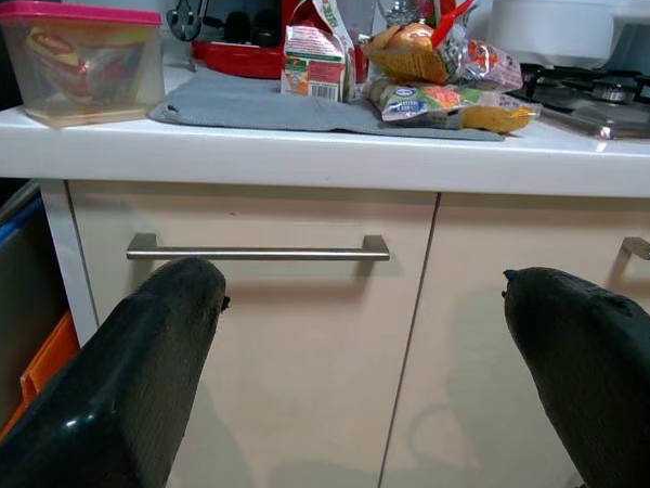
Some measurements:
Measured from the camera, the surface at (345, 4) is 582mm away.
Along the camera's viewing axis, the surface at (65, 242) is 334mm out.
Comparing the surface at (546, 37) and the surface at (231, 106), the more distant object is the surface at (546, 37).
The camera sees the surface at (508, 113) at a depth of 343mm.
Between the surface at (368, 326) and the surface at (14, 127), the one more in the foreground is the surface at (14, 127).
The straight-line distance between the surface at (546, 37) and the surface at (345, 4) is 288mm.
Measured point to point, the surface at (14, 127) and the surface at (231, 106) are 155mm apart.
